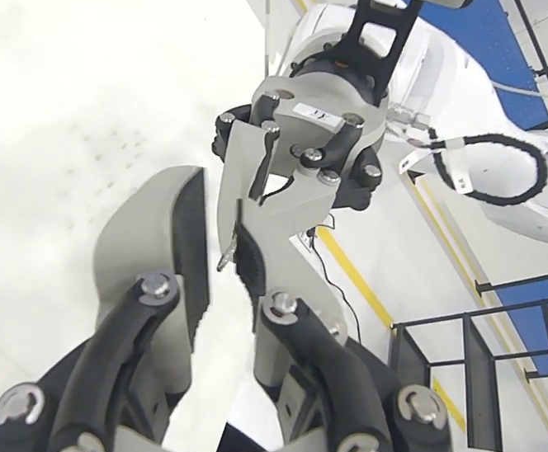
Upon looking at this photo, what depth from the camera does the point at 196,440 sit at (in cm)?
32.7

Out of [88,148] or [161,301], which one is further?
[88,148]

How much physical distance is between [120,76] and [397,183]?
127.91 inches

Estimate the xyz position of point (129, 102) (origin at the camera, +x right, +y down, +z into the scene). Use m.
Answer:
(-0.137, -0.118, 0.359)

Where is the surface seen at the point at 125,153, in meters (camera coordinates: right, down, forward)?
(-0.133, -0.065, 0.338)

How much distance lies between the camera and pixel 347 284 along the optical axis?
219.7 cm

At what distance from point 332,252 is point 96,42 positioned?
1897 mm

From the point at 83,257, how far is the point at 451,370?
314.7cm

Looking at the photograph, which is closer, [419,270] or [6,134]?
[6,134]

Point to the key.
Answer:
(227, 253)

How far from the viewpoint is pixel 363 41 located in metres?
0.245

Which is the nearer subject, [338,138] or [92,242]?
[338,138]

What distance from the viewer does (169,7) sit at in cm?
45.3

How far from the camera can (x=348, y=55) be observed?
9.82 inches

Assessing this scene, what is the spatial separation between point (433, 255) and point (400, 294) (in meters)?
1.070

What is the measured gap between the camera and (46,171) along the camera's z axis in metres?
0.271

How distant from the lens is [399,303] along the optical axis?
2690 millimetres

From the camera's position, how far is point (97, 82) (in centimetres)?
33.2
